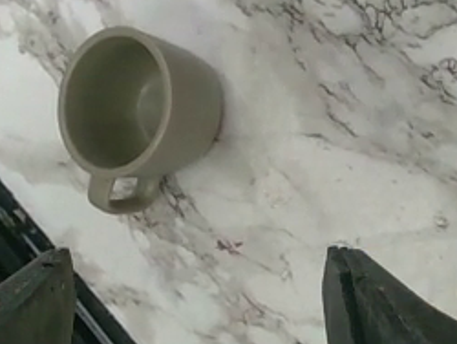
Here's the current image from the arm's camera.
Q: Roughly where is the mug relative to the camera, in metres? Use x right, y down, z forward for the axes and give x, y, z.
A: (-0.044, -0.034, 0.359)
